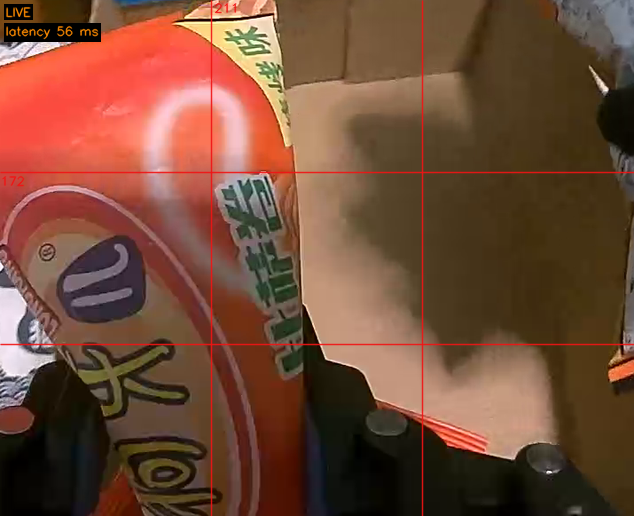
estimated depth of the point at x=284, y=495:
97 mm
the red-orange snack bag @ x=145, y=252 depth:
83 mm
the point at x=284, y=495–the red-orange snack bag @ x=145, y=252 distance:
53 mm
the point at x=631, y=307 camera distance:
143 mm
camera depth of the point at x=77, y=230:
80 mm
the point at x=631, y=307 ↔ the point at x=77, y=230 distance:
149 mm
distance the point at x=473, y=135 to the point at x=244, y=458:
286 mm
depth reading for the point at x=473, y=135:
331 mm
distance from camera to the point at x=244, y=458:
92 mm
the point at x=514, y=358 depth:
281 mm
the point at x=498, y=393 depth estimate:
274 mm
